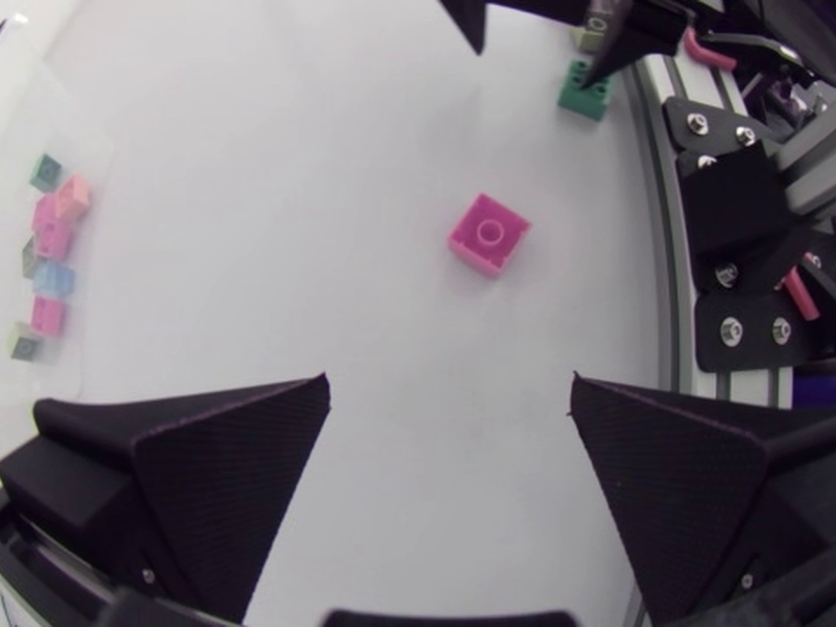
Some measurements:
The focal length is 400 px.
How far from the camera would you say the pink duplo brick at (490, 232) is, in cm? No need to be exact. 20cm
What's the pink duplo brick at (490, 232)'s width, in cm? No need to be exact. 3cm
